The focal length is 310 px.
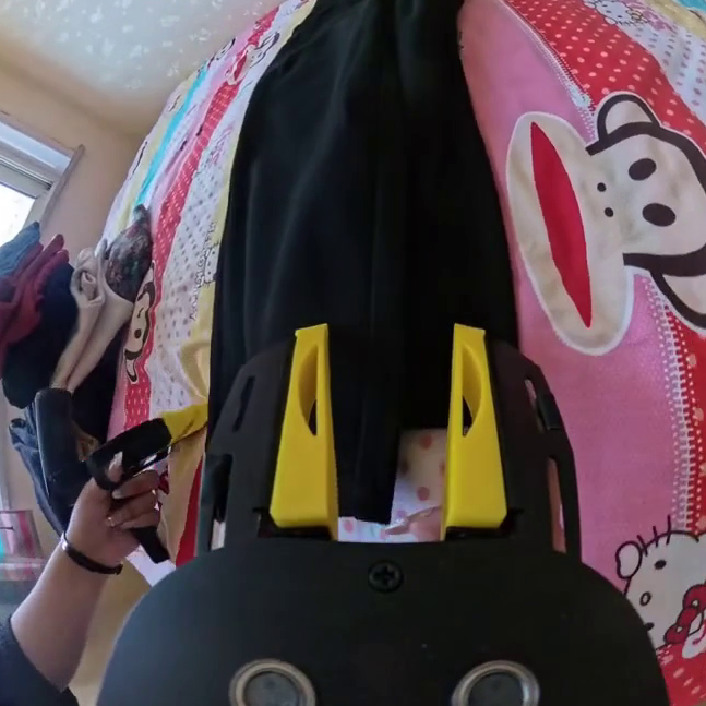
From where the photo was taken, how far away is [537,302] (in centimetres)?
14.1

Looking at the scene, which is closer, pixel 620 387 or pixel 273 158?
pixel 620 387

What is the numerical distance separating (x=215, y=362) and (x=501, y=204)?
240 mm

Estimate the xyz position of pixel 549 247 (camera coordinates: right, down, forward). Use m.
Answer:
(0.109, -0.059, 0.141)

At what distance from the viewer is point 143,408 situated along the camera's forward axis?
329 mm

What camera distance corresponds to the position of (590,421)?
11.4 cm

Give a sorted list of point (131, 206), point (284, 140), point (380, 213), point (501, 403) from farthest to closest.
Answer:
point (131, 206)
point (284, 140)
point (380, 213)
point (501, 403)

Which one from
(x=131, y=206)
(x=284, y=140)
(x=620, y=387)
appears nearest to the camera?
(x=620, y=387)

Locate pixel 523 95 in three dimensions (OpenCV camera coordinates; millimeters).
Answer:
(125, -196, 157)

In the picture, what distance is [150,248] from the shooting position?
0.413 metres

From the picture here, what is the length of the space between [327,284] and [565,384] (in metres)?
0.134

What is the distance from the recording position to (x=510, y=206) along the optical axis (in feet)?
0.513

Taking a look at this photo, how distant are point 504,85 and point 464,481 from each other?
0.918ft

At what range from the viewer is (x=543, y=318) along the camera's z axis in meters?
0.138

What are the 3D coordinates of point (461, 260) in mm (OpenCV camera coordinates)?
(61, -53, 161)

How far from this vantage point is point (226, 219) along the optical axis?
27.8 centimetres

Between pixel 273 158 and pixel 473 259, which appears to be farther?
pixel 273 158

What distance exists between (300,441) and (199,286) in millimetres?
279

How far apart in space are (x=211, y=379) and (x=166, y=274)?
208mm

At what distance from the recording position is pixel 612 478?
0.100 meters

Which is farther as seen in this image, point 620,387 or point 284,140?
point 284,140

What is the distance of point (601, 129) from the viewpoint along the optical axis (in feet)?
0.408

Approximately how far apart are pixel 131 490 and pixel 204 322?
0.587 feet
